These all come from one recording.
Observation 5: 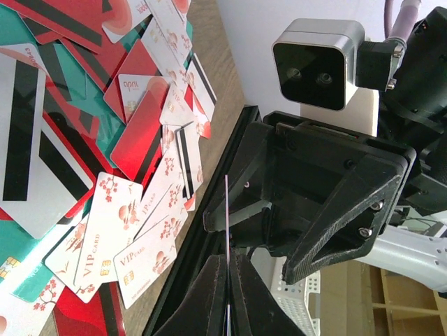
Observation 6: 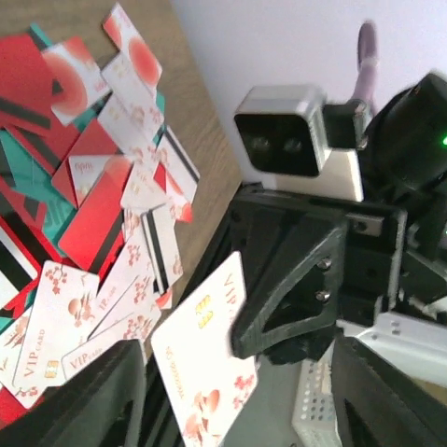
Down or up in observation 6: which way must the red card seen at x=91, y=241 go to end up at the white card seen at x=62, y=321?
Down.
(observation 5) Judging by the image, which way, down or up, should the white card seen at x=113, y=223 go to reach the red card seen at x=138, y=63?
Up.
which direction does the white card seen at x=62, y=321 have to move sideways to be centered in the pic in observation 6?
Right.
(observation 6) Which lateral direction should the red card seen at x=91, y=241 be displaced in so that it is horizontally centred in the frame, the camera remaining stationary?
Right.
